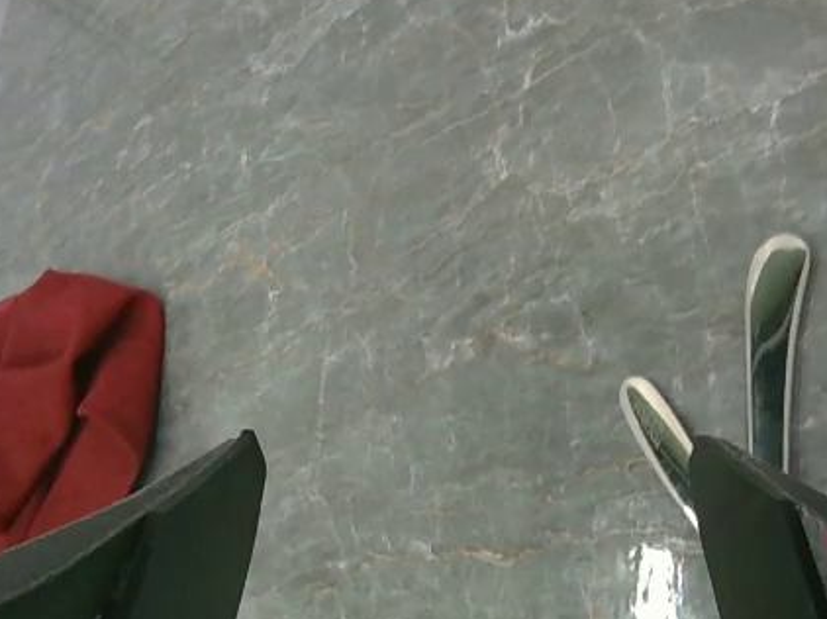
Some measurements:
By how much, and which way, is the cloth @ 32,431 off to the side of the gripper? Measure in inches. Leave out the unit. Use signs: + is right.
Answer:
-10.2
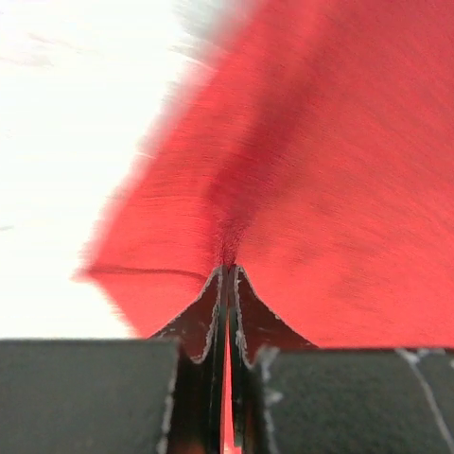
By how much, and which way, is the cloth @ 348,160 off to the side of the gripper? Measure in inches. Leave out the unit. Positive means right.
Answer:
+2.2
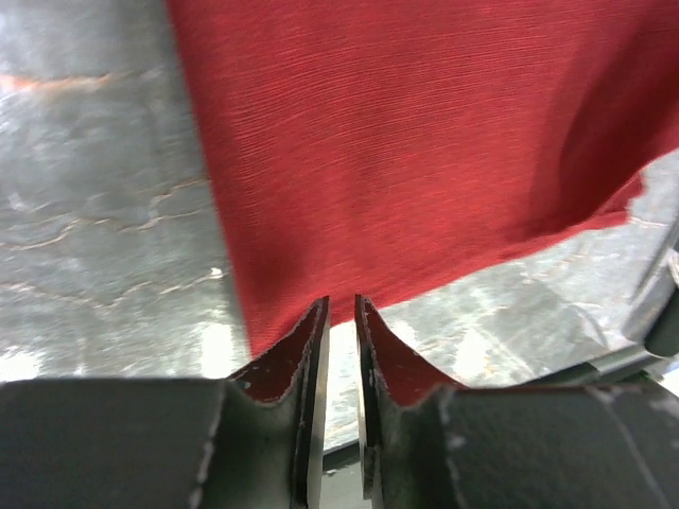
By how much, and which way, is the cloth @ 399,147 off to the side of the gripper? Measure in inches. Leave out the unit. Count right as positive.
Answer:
+0.9
